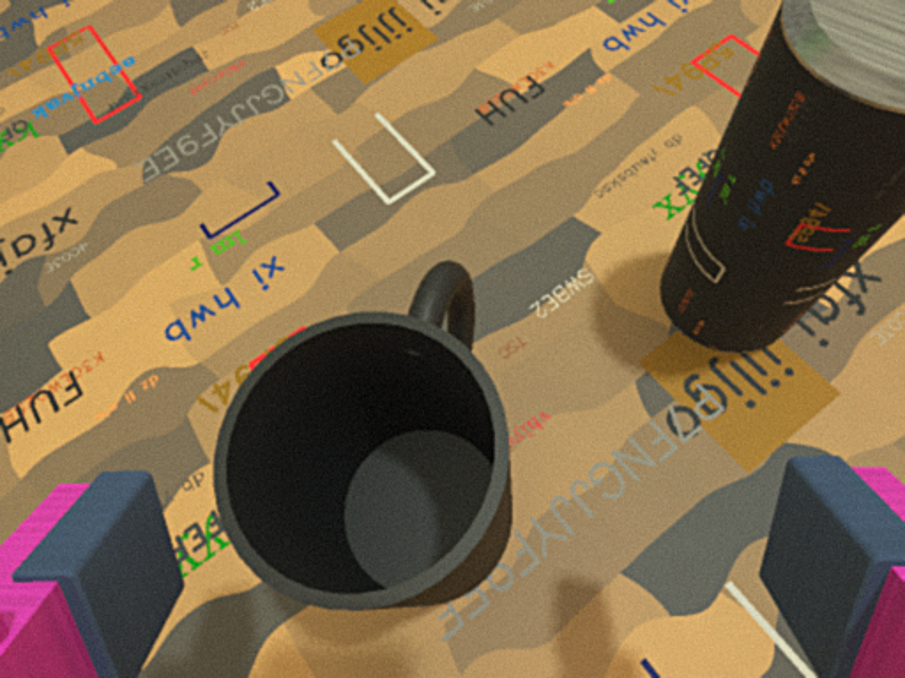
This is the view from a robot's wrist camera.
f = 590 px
The Euclidean distance from the gripper fingertips to the can @ (796, 175) is 0.12 meters.
In the wrist camera view, aligning the jaws with pixel (720, 659) takes a move of 0.09 meters to the right and 0.11 meters down.
Moving straight along its axis, the tool tip reaches the level of the mug @ (370, 458) after 0.11 meters.
The mug @ (370, 458) lies to the gripper's left.
My fingers reach pixel (145, 154) once I move 0.17 meters to the left, 0.03 meters up and 0.25 meters forward.
Compared with the jaws, pixel (354, 50) is off to the left.
The forward offset of pixel (354, 50) from the gripper's fingertips along the approach axis is 0.29 meters.
